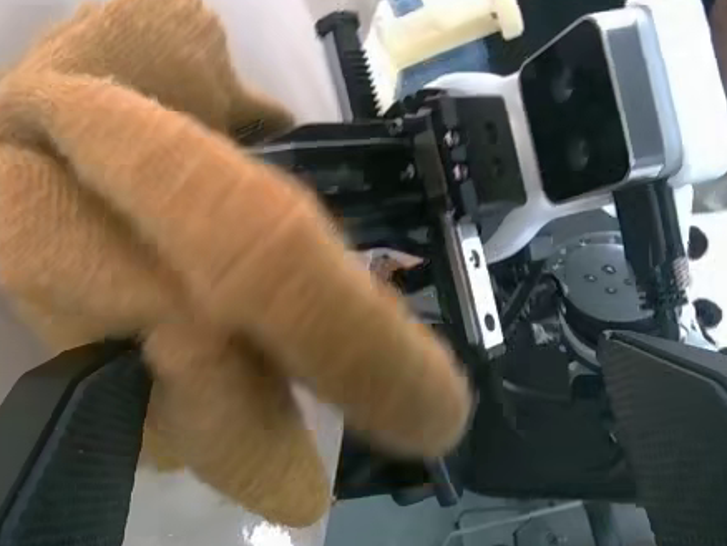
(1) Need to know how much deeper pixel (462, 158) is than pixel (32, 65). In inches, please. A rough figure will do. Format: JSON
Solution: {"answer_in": 3}
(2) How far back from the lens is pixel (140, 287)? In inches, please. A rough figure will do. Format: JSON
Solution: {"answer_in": 3}
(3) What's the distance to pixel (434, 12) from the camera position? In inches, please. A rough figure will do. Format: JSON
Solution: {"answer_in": 17}
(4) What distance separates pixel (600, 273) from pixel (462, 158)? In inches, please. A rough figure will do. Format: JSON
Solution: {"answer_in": 7}
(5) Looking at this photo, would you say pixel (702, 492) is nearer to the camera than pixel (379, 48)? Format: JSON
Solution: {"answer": true}
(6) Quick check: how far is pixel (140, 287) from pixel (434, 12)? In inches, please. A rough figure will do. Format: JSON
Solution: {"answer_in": 15}
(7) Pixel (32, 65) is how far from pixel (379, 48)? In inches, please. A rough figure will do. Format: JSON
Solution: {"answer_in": 15}
